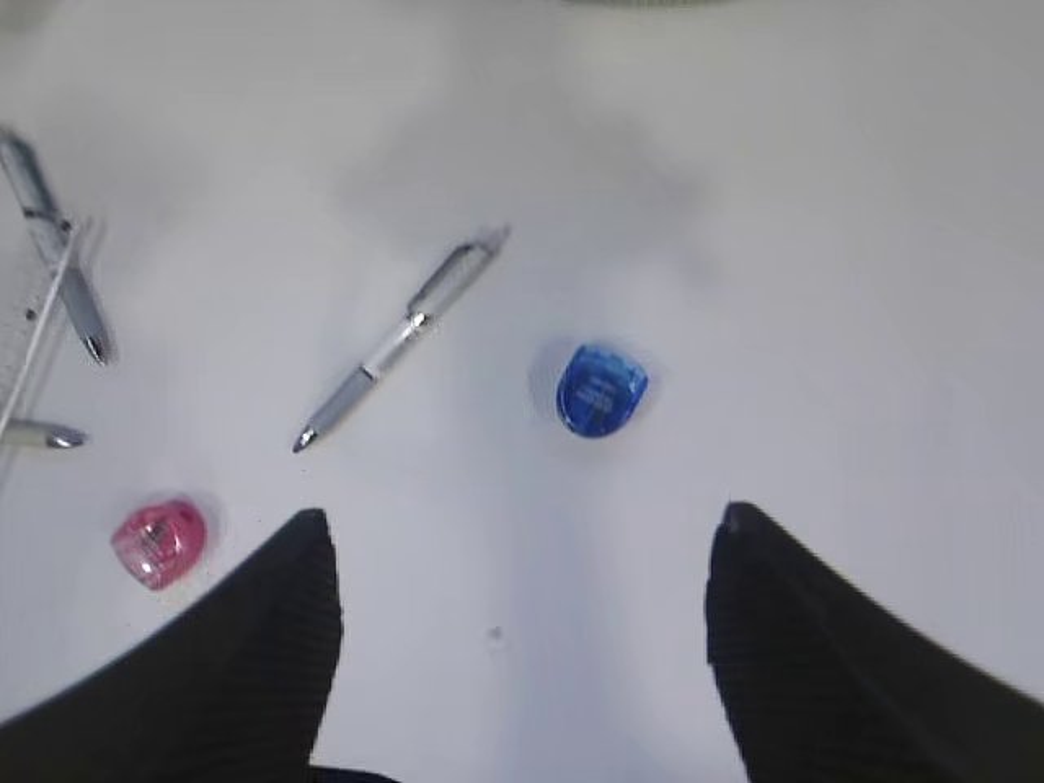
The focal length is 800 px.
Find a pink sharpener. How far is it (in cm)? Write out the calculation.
Pixel: (160, 542)
Edges: (136, 512), (191, 568)
Apparent span = √((191 − 136)² + (568 − 512)²) = 78 px
True span ≈ 3.9 cm
Depth = focal length × true span / apparent span = 800 × 3.9 / 78 = 40.0 cm
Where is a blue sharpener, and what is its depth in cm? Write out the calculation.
Pixel: (597, 389)
Edges: (563, 370), (634, 413)
Apparent span = √((634 − 563)² + (413 − 370)²) = 83 px
True span ≈ 3.7 cm
Depth = focal length × true span / apparent span = 800 × 3.7 / 83 = 35.7 cm
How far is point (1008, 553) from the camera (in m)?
0.34
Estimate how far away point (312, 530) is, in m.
0.11
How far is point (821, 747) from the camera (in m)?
0.08
